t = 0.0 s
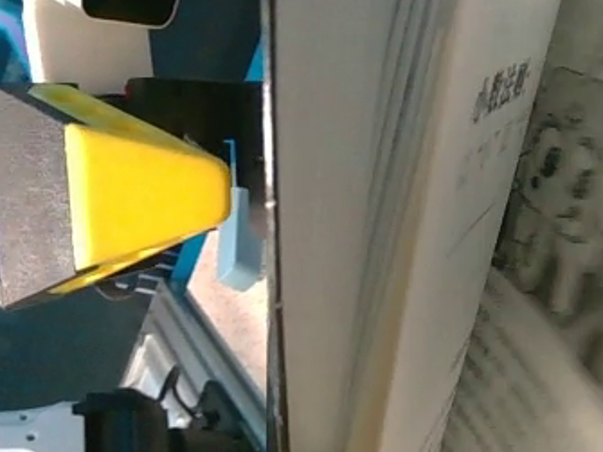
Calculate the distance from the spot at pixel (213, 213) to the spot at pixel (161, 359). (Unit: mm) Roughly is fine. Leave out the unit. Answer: 673
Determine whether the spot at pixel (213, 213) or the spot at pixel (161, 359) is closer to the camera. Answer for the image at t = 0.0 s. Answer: spot at pixel (213, 213)
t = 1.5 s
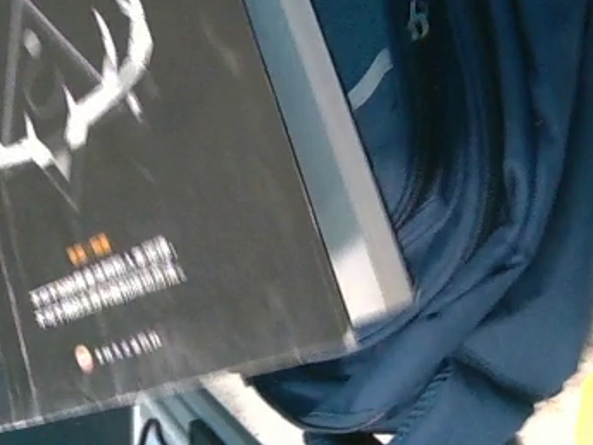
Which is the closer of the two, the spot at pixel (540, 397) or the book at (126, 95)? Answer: book at (126, 95)
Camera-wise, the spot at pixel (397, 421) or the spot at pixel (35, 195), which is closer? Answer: spot at pixel (35, 195)
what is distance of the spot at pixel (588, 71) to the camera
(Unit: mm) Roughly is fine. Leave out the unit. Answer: 244
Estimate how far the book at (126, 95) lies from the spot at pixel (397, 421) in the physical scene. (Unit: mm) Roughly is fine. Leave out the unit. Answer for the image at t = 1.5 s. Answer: 203
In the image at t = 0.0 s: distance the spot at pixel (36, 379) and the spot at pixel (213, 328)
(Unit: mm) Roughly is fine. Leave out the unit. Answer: 275
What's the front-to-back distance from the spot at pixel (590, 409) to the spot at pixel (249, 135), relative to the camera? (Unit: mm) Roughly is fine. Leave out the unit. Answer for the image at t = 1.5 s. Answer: 62
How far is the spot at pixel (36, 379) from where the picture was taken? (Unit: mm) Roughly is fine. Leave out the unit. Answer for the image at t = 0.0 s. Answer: 844
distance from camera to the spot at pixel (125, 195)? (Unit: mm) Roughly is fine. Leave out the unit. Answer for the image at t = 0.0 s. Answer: 163
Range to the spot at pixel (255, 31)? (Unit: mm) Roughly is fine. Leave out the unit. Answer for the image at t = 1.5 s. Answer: 154
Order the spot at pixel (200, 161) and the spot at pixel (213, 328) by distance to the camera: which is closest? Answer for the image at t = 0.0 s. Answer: spot at pixel (200, 161)
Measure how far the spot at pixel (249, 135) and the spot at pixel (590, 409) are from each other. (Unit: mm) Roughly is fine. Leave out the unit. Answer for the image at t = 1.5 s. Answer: 91
